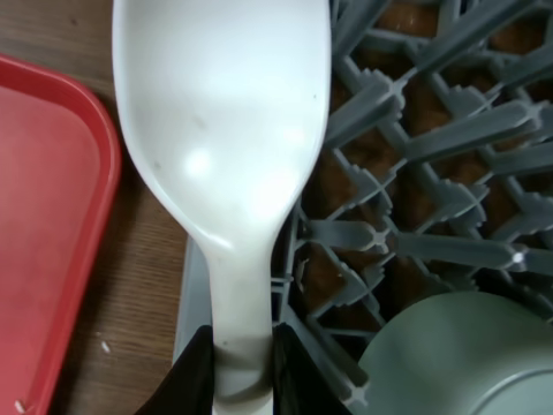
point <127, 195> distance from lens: 20.9 centimeters
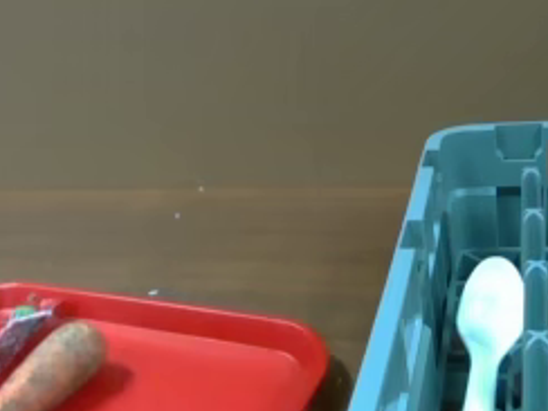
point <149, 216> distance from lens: 65.8 centimeters
